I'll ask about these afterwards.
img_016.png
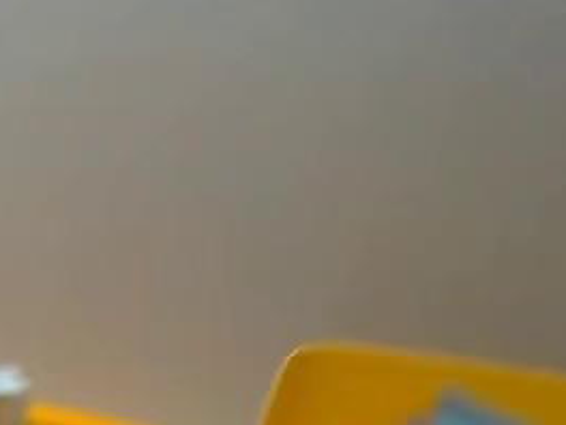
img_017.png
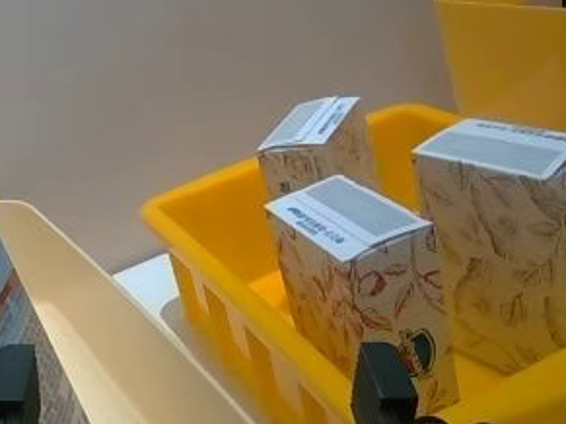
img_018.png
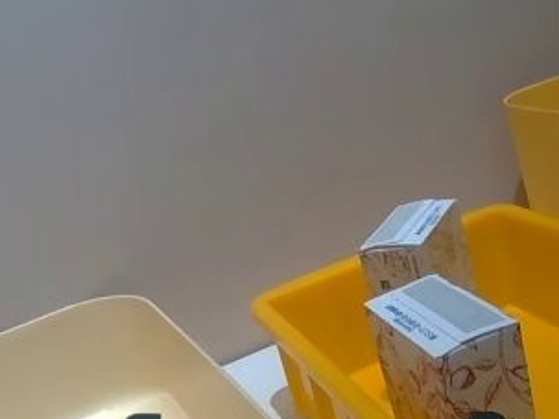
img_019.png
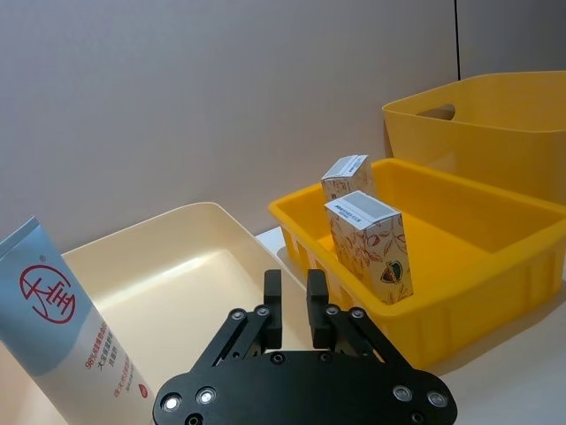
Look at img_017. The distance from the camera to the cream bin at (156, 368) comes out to 299 mm.
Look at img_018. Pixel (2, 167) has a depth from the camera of 436 mm.
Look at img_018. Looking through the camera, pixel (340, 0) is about 490 mm away.
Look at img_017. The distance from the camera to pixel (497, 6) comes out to 451 mm.
